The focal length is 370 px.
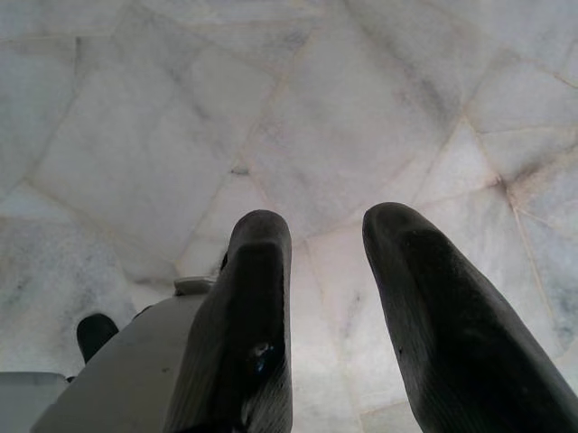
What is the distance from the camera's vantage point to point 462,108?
25.63 inches

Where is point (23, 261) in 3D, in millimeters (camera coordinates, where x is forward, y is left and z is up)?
(645, 473, -84)

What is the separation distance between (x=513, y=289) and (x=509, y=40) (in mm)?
450

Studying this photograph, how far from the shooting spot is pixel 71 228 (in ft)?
2.117

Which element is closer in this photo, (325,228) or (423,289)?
(423,289)

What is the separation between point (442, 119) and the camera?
0.650 metres

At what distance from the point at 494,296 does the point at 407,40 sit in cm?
70.1

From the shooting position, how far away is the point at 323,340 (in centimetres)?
64.1

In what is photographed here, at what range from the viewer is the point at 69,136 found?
652 millimetres

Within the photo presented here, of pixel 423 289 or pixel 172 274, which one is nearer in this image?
pixel 423 289

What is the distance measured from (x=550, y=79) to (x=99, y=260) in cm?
86.8

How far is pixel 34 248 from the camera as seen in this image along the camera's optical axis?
2.117ft

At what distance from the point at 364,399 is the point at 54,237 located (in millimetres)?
618

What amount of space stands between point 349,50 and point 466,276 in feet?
2.197

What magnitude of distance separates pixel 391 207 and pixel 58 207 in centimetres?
70.6

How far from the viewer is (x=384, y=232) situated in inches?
3.26

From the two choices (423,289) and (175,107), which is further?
(175,107)

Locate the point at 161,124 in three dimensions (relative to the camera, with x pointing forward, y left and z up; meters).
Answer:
(0.651, 0.229, 0.159)

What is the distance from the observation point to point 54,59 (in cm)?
65.9

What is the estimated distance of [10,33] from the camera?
0.662m

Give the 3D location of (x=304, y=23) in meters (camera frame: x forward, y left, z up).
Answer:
(0.655, -0.028, 0.345)
